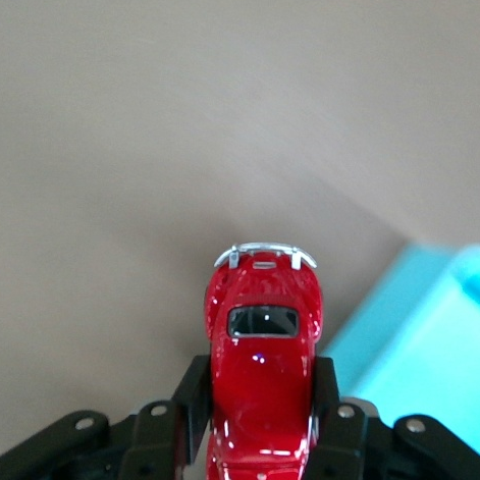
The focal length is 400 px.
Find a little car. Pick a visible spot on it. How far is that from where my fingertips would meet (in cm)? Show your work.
Where the fingertips would meet: at (264, 380), depth: about 16.4 cm
Little car: at (264, 296), depth: about 14.5 cm
Forward = object depth - fingertip depth = 14.5 - 16.4 = -1.9 cm
Right of the fingertips: about 0.1 cm
Down from the fingertips: about -3.8 cm
Distance = sqrt(forward^2 + right^2 + down^2) = sqrt((-1.9)^2 + 0.1^2 + (-3.8)^2) = 4.2 cm
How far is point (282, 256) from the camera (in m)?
0.163
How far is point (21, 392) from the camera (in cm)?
31.7
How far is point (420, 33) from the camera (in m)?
0.299
